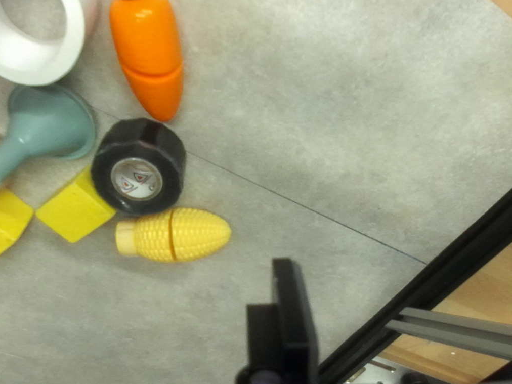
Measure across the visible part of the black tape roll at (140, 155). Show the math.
Physical span ≈ 5.3 cm
Edge pixels: (95, 155), (182, 177)
Span in pixels = sqrt((182 - 95)^2 + (177 - 155)^2) = 90 px
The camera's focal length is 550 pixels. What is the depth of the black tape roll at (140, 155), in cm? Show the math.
Depth = focal length * physical span / span in pixels = 550 * 5.3 / 90 = 32.4 cm
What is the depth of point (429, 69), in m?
0.313
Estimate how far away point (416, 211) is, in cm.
38.3
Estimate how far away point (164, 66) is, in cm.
28.7
